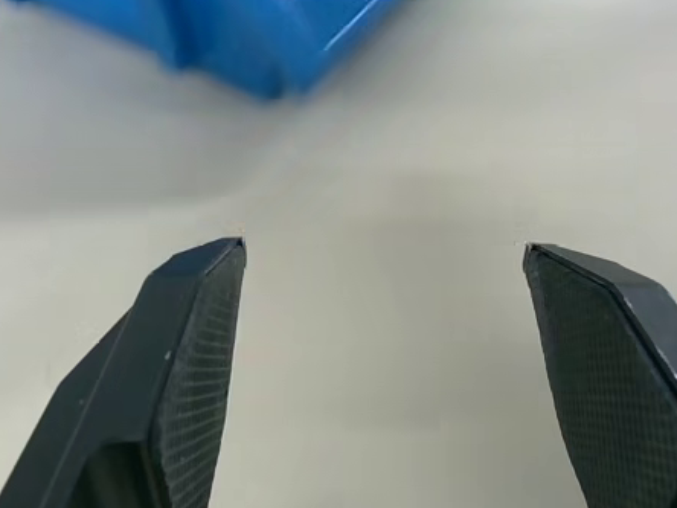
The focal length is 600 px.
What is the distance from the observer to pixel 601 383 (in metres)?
0.074

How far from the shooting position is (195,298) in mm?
73

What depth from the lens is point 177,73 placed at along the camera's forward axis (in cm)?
19.8

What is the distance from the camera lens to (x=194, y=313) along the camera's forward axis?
72mm

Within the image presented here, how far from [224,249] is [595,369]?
2.09 inches

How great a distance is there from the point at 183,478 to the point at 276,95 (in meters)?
0.143

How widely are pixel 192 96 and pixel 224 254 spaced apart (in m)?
0.122

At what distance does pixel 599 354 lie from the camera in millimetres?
74

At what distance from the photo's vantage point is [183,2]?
181 millimetres

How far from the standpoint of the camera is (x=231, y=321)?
89mm

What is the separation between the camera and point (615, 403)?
7.1 cm

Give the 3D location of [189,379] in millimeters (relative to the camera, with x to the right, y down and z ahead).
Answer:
(-17, 14, 70)

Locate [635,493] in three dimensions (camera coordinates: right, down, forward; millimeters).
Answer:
(33, 27, 68)

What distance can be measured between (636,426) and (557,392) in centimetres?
1.9

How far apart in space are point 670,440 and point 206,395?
0.052m

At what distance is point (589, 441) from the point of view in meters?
0.077

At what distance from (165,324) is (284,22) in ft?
0.397

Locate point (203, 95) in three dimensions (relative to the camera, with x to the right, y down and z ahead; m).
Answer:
(-0.044, -0.052, 0.194)
